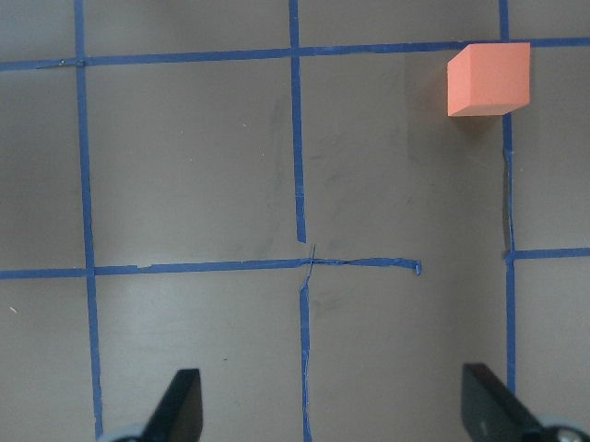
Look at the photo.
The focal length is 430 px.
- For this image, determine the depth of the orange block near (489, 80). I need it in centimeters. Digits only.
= 42.5
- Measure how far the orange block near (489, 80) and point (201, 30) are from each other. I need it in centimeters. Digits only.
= 31.3
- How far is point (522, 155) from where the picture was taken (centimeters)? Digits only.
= 48.6
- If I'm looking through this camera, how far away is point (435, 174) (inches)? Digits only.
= 19.2
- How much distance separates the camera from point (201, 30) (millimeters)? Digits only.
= 481
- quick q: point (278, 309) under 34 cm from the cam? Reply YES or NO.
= NO
